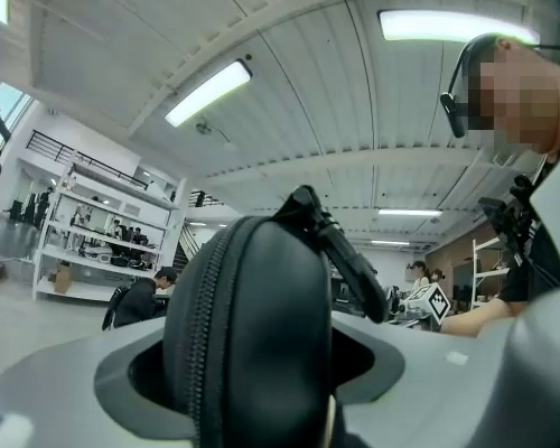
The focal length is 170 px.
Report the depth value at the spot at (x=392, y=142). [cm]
196.0 centimetres.
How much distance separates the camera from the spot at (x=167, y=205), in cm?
259.3 centimetres.
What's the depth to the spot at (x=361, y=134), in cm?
197.7 centimetres.
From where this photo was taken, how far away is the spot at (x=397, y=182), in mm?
2741 millimetres.
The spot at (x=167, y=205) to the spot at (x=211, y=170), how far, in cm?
125.7 centimetres.
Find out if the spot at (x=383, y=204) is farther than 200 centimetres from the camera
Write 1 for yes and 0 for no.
1
